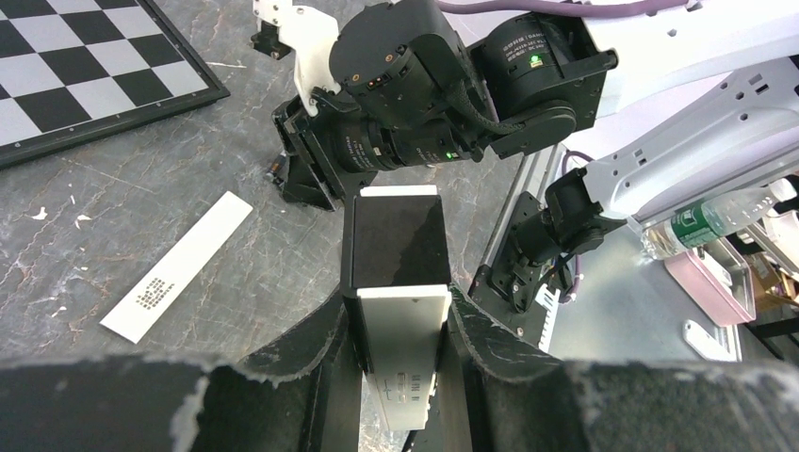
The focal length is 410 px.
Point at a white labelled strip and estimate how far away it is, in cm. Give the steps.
Pixel: (137, 311)
Endpoints: (118, 332), (244, 202)
Span in pixels = √((244 - 118)² + (332 - 202)²) = 181 px
True span ≈ 14.7 cm
Depth = focal length × true span / span in pixels = 410 × 14.7 / 181 = 33.3 cm
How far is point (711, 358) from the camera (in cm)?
70.1
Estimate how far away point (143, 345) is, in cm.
30.0
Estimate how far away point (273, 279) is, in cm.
37.4
